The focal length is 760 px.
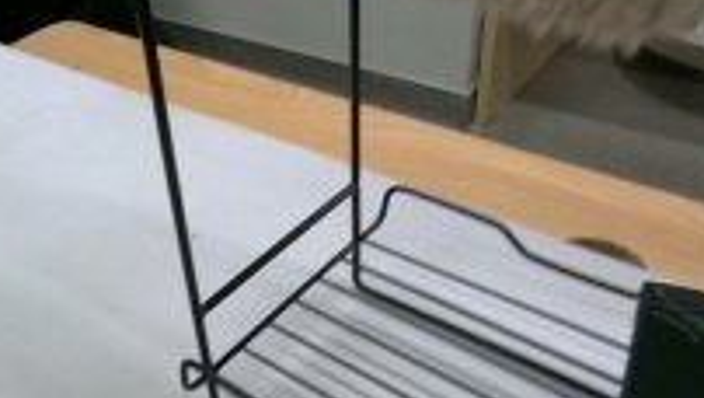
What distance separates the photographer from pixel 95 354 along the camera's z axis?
0.35 meters

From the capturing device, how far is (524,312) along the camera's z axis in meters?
0.38

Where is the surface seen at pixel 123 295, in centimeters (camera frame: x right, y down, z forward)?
(-12.0, 5.0, 38.5)

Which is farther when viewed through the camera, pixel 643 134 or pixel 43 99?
pixel 643 134

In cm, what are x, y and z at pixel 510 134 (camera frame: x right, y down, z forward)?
(31.6, -13.0, 167.7)

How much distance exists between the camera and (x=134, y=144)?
50.4cm

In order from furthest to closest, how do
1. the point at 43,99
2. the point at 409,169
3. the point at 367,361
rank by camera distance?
the point at 43,99 > the point at 409,169 > the point at 367,361

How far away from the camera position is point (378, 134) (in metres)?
0.54

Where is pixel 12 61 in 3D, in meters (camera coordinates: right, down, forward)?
(-0.291, -0.120, 0.619)

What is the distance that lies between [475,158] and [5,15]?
4.583 feet

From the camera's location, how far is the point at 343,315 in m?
0.37

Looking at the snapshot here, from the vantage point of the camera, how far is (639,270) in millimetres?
406

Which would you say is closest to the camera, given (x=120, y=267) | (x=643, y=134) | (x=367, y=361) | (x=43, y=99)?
(x=367, y=361)

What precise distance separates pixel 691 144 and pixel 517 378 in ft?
4.63

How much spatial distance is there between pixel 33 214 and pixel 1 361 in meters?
0.12

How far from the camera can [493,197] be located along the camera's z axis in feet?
1.58

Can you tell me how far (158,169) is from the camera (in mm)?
480

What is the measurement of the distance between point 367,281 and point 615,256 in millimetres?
137

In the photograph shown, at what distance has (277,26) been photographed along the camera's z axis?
183.6 centimetres

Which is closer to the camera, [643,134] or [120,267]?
[120,267]

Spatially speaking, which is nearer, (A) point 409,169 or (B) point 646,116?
(A) point 409,169

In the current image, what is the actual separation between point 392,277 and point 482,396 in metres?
0.08

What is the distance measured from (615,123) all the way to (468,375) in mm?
1444
